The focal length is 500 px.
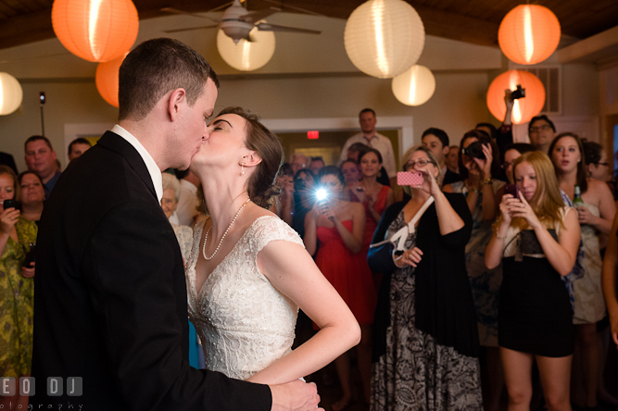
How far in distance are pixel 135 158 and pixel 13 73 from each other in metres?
5.49

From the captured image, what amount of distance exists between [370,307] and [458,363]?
763mm

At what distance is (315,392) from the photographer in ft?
3.29

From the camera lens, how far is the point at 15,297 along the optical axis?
2431 mm

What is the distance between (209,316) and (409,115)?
503 centimetres

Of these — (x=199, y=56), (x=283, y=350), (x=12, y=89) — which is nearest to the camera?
(x=199, y=56)

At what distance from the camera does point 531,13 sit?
3.71 m

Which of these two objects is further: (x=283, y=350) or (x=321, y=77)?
(x=321, y=77)

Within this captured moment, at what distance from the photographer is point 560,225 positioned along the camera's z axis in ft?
7.30

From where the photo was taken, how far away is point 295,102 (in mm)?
5801

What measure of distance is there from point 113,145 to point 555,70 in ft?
18.9

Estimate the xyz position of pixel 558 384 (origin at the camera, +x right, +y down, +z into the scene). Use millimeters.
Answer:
(1020, 734, 2080)

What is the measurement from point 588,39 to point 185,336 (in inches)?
218

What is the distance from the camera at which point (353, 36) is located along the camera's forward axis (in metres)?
3.47

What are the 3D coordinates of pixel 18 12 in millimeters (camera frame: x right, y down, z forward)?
(-3005, -1995, 5145)

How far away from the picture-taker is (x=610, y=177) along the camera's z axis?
533cm

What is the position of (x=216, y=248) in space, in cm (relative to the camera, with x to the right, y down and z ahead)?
(-24, 11, 130)

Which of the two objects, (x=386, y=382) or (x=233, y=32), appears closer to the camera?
(x=386, y=382)

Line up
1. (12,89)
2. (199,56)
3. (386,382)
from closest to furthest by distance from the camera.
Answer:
(199,56), (386,382), (12,89)

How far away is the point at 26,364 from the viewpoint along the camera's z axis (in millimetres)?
2429

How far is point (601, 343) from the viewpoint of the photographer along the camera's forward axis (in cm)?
310

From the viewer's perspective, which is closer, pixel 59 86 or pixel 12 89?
pixel 12 89

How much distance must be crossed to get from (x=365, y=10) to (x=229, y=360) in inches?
111
